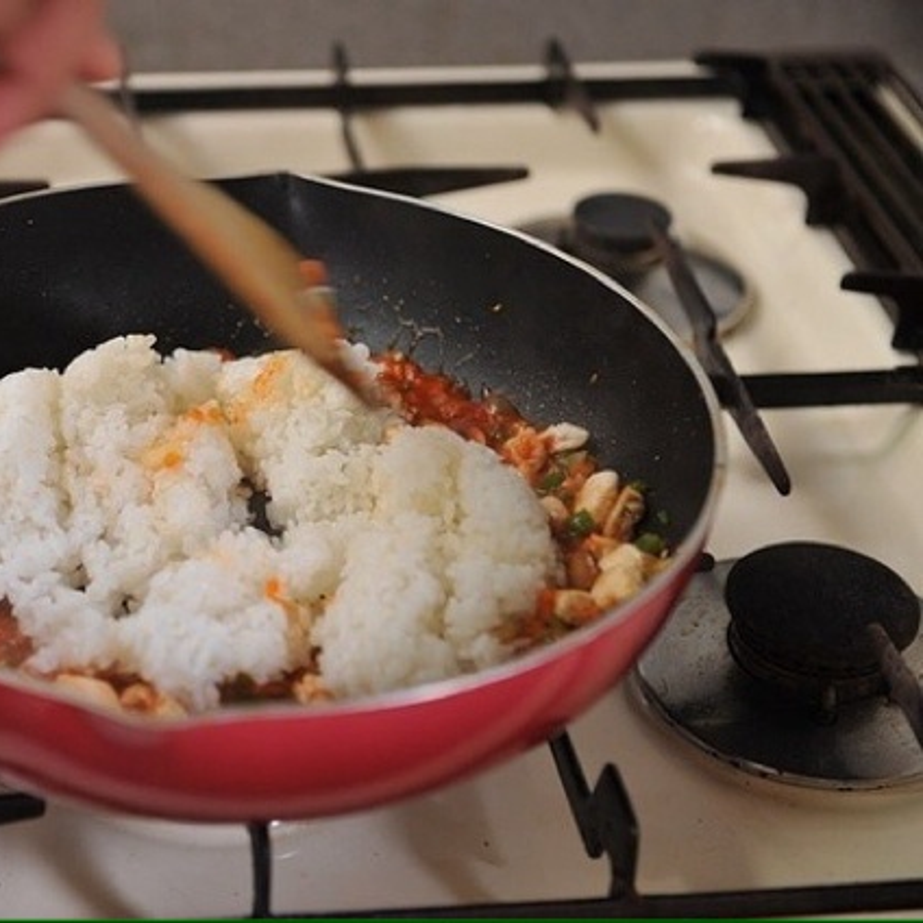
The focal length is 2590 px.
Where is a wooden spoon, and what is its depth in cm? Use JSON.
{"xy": [227, 242], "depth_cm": 76.2}
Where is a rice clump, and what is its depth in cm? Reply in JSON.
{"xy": [194, 545], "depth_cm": 80.2}
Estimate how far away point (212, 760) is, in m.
0.674
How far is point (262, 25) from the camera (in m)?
1.197
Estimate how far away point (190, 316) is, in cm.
93.6
